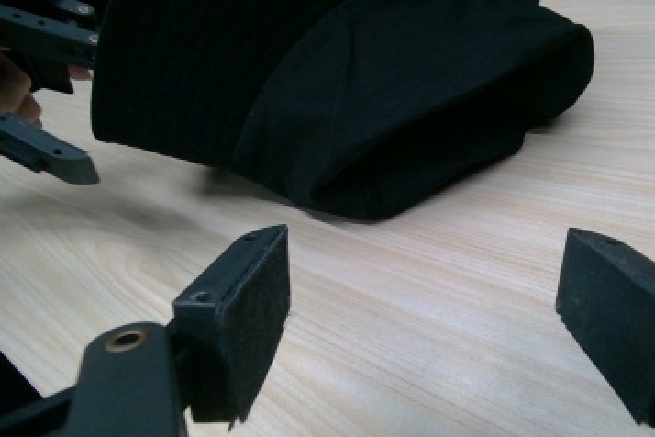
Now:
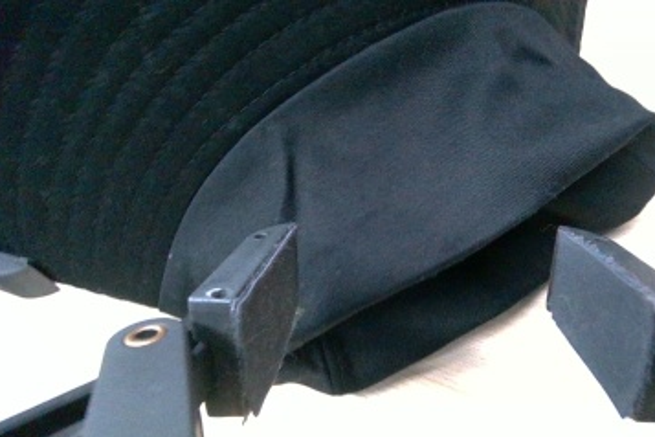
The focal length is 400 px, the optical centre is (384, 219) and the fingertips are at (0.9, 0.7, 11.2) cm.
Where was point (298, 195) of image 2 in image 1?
[357, 60]
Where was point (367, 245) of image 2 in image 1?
[406, 87]
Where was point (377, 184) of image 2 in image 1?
[410, 53]
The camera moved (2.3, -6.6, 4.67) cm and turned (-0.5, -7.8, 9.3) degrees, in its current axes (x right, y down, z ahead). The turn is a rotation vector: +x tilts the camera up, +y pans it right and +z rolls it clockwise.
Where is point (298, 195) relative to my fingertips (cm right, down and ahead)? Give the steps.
Match in image 1: (357, 60)
Lens distortion: small
Corrected for the turn = (357, 60) rotated by (0.5, 7.8, -9.3) degrees = (386, 59)
Disparity in y = 59 − 195 = -136 px
Pixels from centre = 59 − 219 = -160 px
Depth = (focal length × move down − pixels from centre × move ahead) ÷ disparity = (400 × (-6.6) − (-160) × 4.67) ÷ (-136) = (-2640 − (-747.2)) ÷ (-136) = -1892.8 ÷ (-136) = 13.9 cm
Right of the camera = (x − centre x) × depth ÷ focal length = (298 − 384) × 13.9 ÷ 400 = -3.0 cm
Down from the camera = (y − centre y) × depth ÷ focal length = (195 − 219) × 13.9 ÷ 400 = -0.8 cm
From the fingertips = (right, down, depth) − fingertips = (-3.0, -0.8, 13.9) − (0.9, 0.7, 11.2) = (-3.9, -1.5, 2.7) cm
Would closing now pinch that exact spot? no
